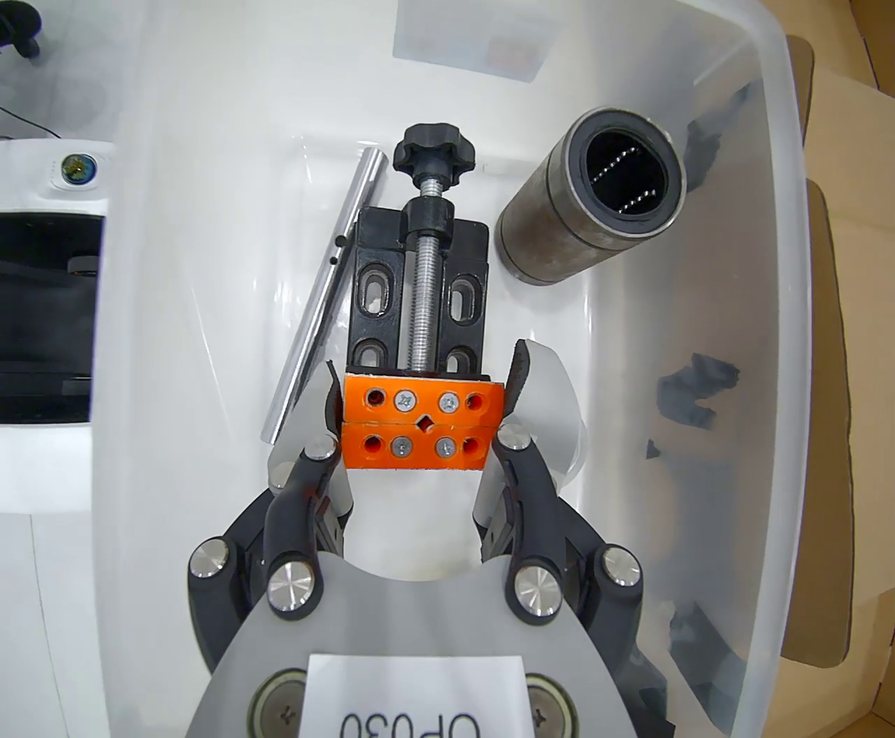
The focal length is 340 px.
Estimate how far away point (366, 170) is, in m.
0.173
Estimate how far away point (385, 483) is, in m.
0.177
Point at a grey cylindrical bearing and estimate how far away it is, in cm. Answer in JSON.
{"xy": [589, 199], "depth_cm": 11.6}
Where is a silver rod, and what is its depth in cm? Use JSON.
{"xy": [324, 292], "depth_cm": 17.1}
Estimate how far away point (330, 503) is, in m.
0.086
